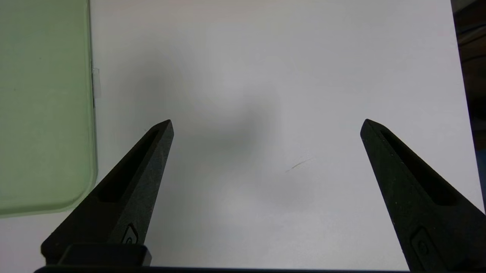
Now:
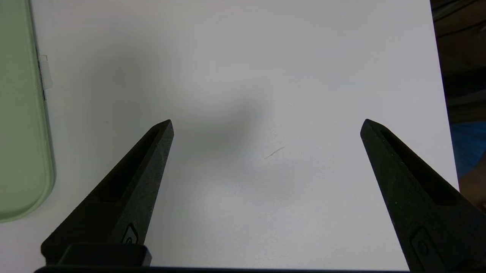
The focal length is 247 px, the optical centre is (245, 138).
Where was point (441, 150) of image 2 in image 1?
[463, 172]
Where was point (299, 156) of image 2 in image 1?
[318, 169]
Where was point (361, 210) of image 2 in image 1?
[378, 226]
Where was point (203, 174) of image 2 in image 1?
[228, 181]
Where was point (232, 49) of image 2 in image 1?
[260, 68]
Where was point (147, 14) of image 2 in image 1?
[187, 35]
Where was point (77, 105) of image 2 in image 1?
[121, 112]
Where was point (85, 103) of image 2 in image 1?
[128, 111]
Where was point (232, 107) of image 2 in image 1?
[257, 121]
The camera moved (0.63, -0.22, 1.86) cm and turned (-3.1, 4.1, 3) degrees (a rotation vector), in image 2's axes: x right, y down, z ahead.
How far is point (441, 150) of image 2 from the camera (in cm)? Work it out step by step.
Match in image 1: (463, 172)
Lens distortion: small
With the camera's turn undone = (463, 172) rotated by (3.1, -4.1, -3) degrees = (434, 147)
Shift in x = 434 − 441 = -7 px, too small to triangulate
Depth ≈ 26.5 cm
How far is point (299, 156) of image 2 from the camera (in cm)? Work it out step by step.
Match in image 1: (318, 169)
Lens distortion: small
With the camera's turn undone = (318, 169) rotated by (3.1, -4.1, -3) degrees = (300, 152)
Shift in y = 152 − 156 = -4 px, too small to triangulate
Depth ≈ 24.6 cm
